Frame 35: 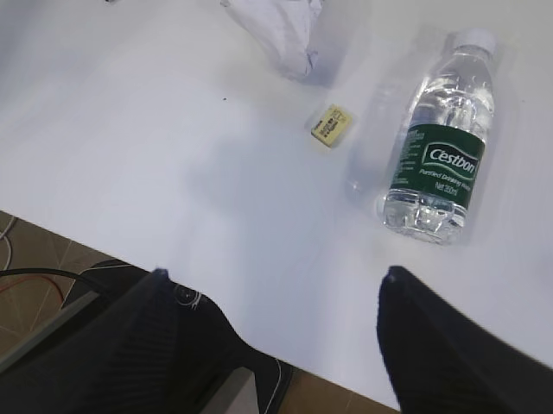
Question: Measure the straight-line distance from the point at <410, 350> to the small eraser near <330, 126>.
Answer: about 29.2 centimeters

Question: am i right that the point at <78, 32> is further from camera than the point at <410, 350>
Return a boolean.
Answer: true

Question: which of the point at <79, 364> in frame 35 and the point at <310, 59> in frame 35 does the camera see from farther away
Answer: the point at <310, 59> in frame 35

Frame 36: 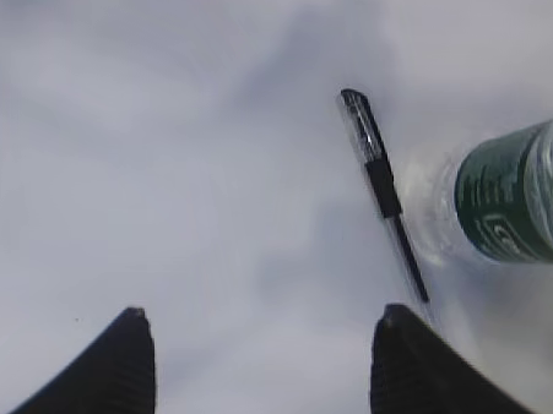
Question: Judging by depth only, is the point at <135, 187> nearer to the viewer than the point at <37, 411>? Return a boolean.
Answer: false

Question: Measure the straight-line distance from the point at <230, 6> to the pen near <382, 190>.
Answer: about 12.5 centimeters

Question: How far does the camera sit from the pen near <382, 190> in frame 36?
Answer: about 31.3 centimeters

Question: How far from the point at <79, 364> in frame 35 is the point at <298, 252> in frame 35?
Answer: about 29.9 centimeters

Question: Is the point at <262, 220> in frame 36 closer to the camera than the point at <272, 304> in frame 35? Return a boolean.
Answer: true

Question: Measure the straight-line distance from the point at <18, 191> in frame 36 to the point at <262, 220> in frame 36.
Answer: about 11.7 centimeters

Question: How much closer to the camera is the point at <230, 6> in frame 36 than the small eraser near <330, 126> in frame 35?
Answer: 5.8 centimeters

